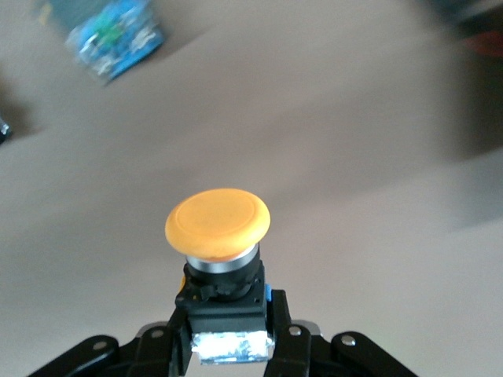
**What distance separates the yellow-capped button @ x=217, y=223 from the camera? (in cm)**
10.4 cm.

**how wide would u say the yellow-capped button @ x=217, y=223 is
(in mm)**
36 mm.

